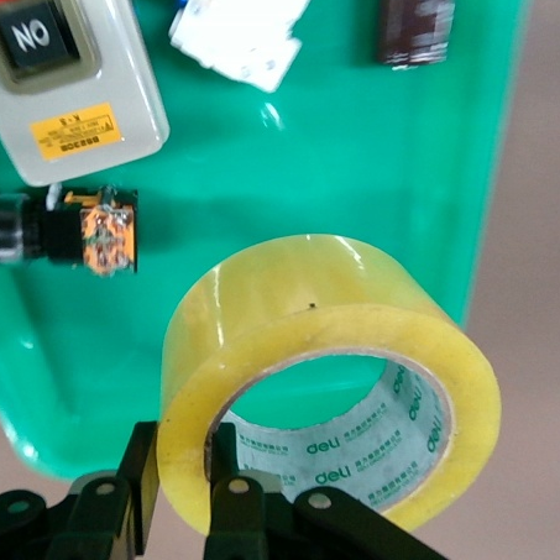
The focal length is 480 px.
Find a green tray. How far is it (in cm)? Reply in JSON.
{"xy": [364, 151], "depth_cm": 23.4}
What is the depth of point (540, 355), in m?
0.318
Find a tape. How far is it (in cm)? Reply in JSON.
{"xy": [292, 301], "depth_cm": 13.3}
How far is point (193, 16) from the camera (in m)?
0.171
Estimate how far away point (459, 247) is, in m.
0.237
